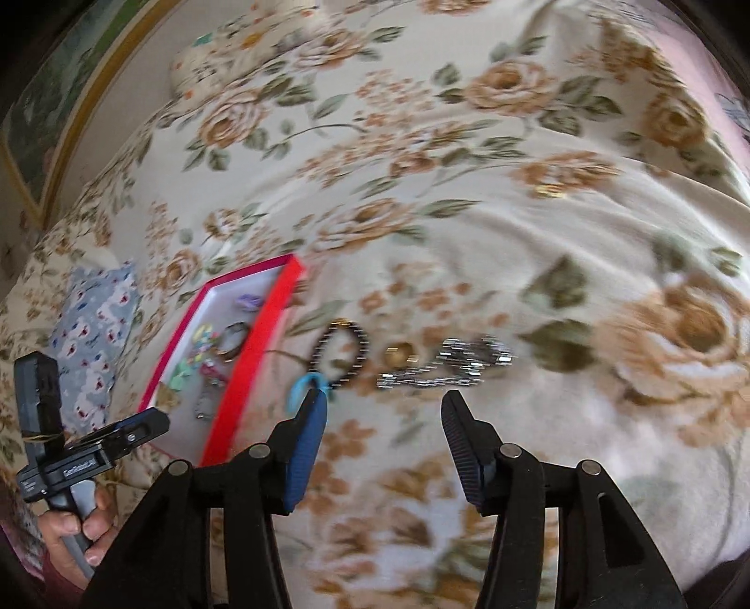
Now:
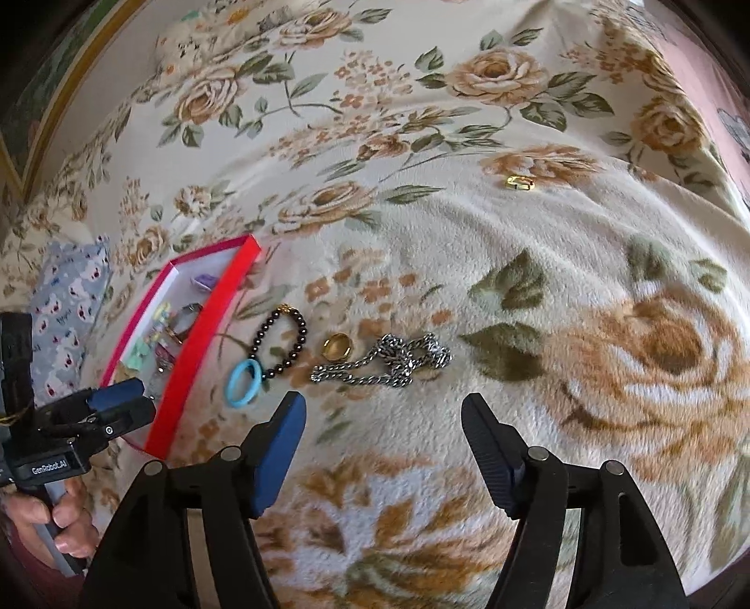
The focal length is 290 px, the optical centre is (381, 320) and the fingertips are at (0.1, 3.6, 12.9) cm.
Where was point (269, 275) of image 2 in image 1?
[318, 292]
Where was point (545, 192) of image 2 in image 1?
[573, 198]
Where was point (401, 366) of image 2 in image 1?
[467, 366]
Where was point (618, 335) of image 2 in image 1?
[653, 322]
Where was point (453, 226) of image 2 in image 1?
[496, 236]
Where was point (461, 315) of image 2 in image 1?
[516, 316]
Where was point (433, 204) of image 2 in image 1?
[473, 216]
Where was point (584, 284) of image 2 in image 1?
[618, 280]
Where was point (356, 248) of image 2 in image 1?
[406, 261]
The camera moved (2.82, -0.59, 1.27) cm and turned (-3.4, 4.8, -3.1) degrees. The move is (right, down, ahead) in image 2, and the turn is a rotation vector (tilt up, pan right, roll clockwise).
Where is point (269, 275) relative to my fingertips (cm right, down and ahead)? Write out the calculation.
Same point in image 1: (318, 292)
Lens distortion: too large to triangulate
Depth by eye: about 30.0 cm
Right of the camera: about -12.3 cm
Down from the camera: about -4.9 cm
Offset = (right, down, depth) - fingertips = (-12.3, -4.9, 30.0) - (0.1, 3.6, 12.9) = (-12.4, -8.5, 17.1) cm
Would the fingertips close on that exact spot? no
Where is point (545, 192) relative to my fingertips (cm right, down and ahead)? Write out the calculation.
Same point in image 1: (573, 198)
Lens distortion: too large to triangulate
Depth by eye: about 23.1 cm
Right of the camera: about 16.2 cm
Down from the camera: about -12.6 cm
Offset = (right, down, depth) - fingertips = (16.2, -12.6, 23.1) - (0.1, 3.6, 12.9) = (16.1, -16.2, 10.2) cm
Would the fingertips close on that exact spot? no
